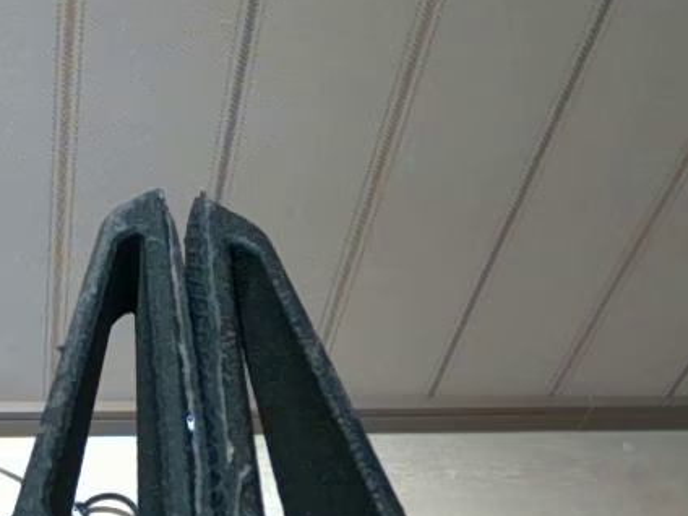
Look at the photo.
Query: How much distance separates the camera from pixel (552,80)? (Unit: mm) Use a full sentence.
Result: The image puts pixel (552,80) at a depth of 735 millimeters.
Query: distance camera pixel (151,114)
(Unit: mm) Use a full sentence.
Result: The depth at pixel (151,114) is 710 millimeters.
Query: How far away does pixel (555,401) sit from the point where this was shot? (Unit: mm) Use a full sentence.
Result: From the viewpoint of this photo, pixel (555,401) is 993 millimeters away.
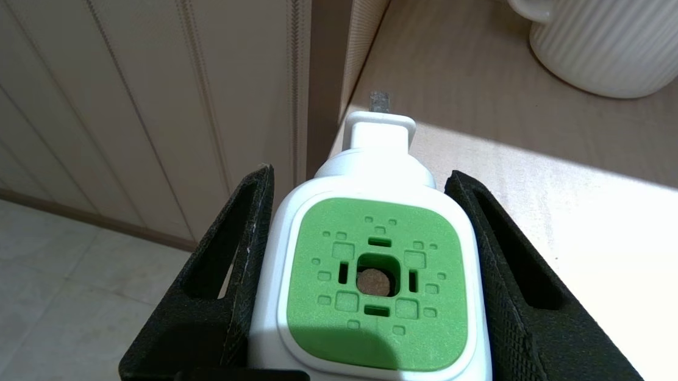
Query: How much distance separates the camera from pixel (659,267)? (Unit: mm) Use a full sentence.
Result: The image puts pixel (659,267) at a depth of 182 millimeters.
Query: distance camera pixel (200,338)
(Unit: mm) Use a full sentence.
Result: The depth at pixel (200,338) is 74 millimeters.
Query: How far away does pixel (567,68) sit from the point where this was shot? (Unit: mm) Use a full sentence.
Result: From the viewpoint of this photo, pixel (567,68) is 247 millimeters away.
